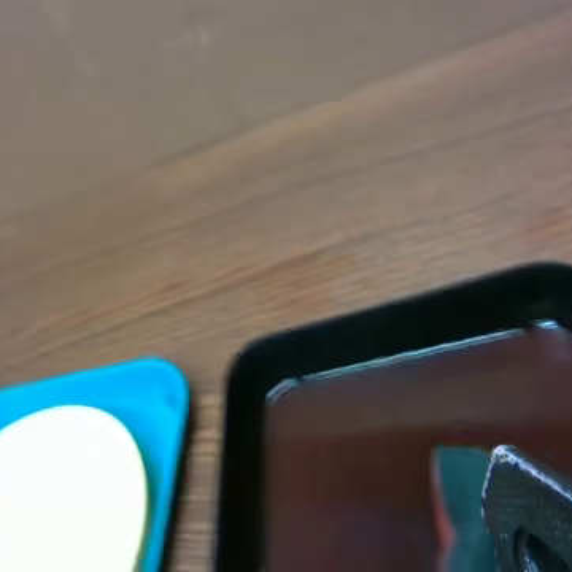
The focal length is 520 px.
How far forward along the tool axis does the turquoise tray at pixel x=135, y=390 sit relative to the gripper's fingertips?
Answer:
23.5 cm
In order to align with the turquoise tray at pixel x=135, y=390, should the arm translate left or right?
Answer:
Left
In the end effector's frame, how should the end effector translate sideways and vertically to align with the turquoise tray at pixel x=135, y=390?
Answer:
Left: 7.4 cm, then down: 15.3 cm
